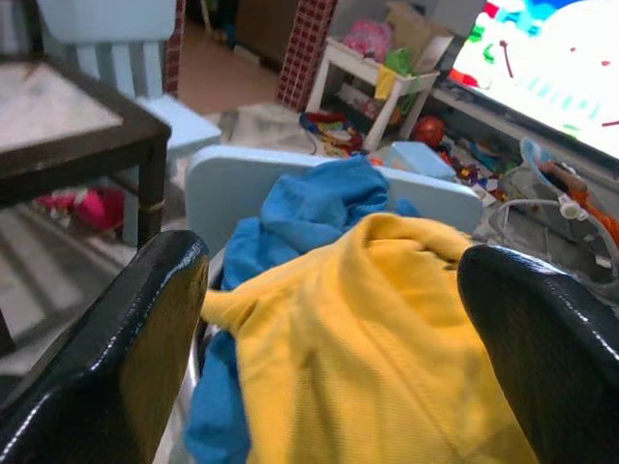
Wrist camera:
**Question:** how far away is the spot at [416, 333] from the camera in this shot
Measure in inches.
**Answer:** That's 6.5 in.

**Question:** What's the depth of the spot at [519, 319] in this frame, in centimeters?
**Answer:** Looks like 7.7 cm.

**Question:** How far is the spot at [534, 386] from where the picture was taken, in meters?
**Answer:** About 0.073 m.

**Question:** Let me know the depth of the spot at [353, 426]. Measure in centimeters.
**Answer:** That's 15.1 cm.

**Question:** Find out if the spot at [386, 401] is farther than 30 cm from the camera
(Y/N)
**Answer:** N.

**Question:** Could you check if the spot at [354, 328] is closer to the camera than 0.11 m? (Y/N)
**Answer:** N.

